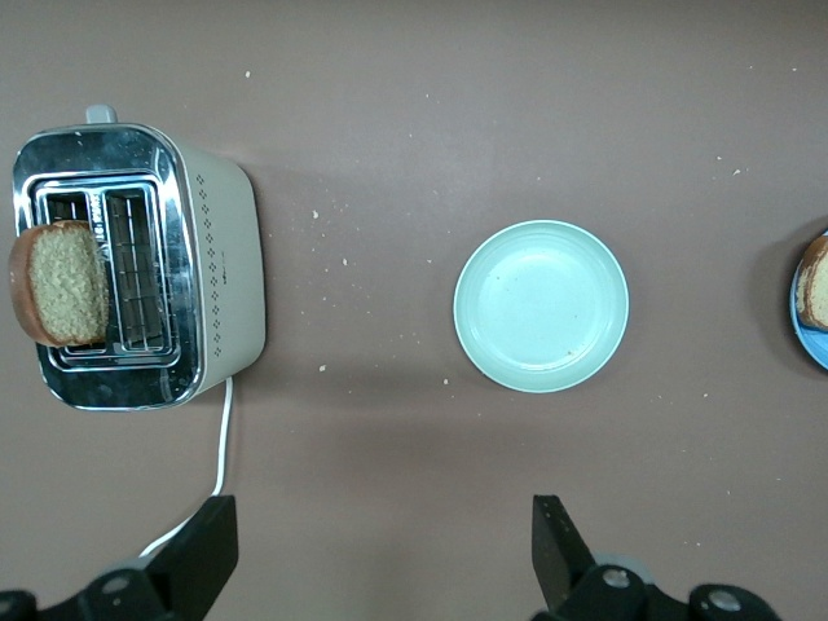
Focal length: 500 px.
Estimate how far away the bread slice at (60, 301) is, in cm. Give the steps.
True size ≈ 9.9 cm
Edge pixels: (52, 224), (65, 344)
Apparent size = √((65 - 52)² + (344 - 224)²) = 121 px
Distance = focal length · true size / apparent size = 500 · 9.9 / 121 = 40.9 cm
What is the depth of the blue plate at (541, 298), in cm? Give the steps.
True size ≈ 19.7 cm
Edge pixels: (454, 306), (628, 306)
Apparent size = 628 - 454 = 174 px
Distance = focal length · true size / apparent size = 500 · 19.7 / 174 = 56.6 cm
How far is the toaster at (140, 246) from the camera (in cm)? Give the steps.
True size ≈ 24.1 cm
Edge pixels: (121, 124), (166, 406)
Apparent size = √((166 - 121)² + (406 - 124)²) = 286 px
Distance = focal length · true size / apparent size = 500 · 24.1 / 286 = 42.1 cm
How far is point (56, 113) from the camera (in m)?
0.591
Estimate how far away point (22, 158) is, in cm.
41.8
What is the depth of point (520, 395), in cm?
60.9
